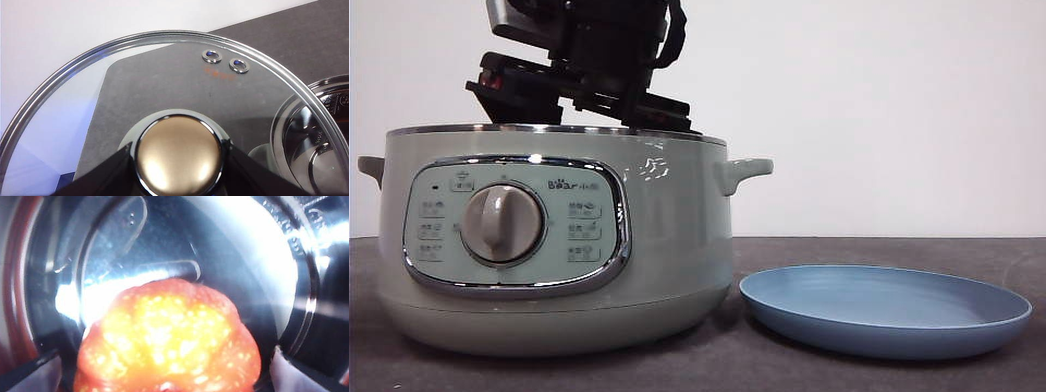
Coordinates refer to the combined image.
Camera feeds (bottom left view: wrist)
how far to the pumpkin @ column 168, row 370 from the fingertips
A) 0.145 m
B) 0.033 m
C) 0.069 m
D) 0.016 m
B)

